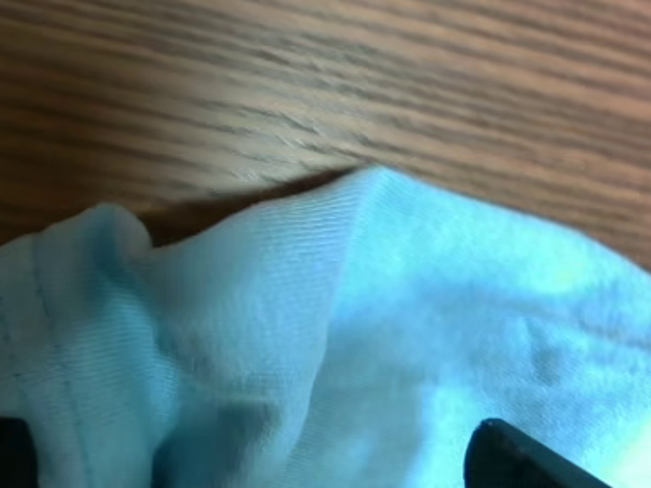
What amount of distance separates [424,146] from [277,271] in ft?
0.13

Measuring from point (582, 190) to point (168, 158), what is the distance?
0.09 metres

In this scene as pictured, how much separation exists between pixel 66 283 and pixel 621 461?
0.12 meters

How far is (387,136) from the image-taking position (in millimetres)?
106

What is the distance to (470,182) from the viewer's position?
0.11 m

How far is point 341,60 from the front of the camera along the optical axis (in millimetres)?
101

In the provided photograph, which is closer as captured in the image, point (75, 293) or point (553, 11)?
point (75, 293)

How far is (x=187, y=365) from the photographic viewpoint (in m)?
0.09

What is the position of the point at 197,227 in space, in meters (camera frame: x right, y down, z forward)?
(-0.023, -0.003, 0.097)

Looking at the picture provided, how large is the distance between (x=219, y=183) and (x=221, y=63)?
2.1cm

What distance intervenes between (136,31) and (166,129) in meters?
0.02

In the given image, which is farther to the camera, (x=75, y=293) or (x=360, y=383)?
(x=360, y=383)

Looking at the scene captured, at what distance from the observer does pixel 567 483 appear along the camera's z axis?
0.237 feet

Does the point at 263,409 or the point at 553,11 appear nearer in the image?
the point at 263,409

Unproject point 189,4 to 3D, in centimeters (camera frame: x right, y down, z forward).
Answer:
(-2.3, -4.1, 9.2)

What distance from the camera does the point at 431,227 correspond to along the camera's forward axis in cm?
10.6

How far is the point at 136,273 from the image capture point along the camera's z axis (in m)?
0.09

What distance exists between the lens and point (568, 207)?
122mm

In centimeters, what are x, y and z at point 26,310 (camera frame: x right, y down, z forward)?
(-4.9, 1.1, 8.4)

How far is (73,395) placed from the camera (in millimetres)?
87
